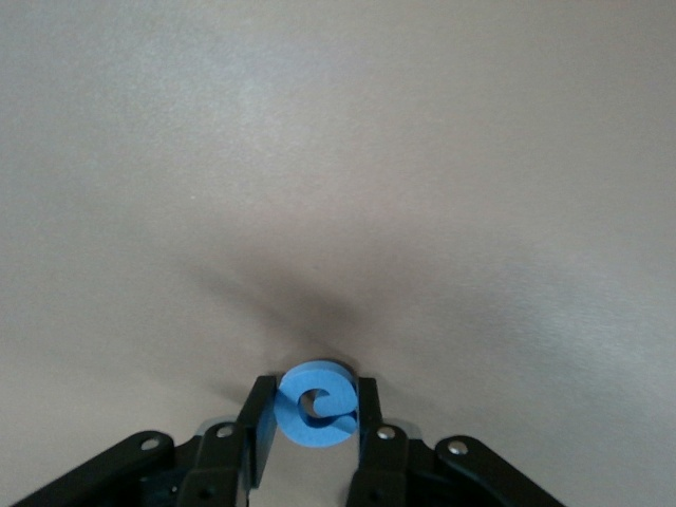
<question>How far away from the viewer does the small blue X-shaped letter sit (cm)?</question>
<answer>I can't see the small blue X-shaped letter here.</answer>
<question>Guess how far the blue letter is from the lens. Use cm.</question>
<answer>15.0 centimetres</answer>
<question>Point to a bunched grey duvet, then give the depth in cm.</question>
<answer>This image doesn't seem to have a bunched grey duvet in it.</answer>
